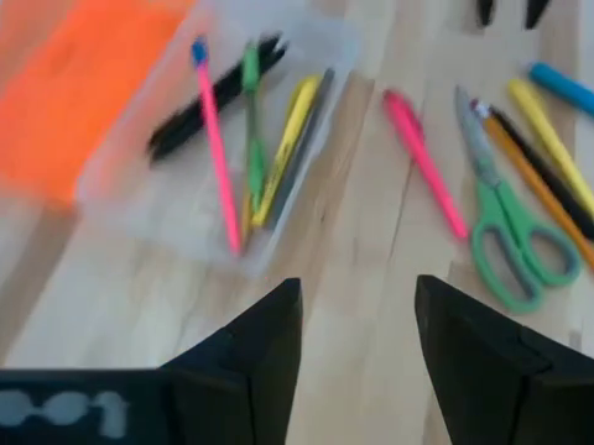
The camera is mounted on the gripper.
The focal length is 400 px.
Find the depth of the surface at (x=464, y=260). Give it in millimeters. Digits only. 282
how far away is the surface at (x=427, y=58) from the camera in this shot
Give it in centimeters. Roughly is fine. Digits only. 35
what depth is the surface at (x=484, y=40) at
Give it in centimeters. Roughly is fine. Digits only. 36
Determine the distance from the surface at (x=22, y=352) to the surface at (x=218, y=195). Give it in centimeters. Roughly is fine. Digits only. 16
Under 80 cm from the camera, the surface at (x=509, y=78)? Yep.
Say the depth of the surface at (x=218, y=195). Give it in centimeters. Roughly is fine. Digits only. 30
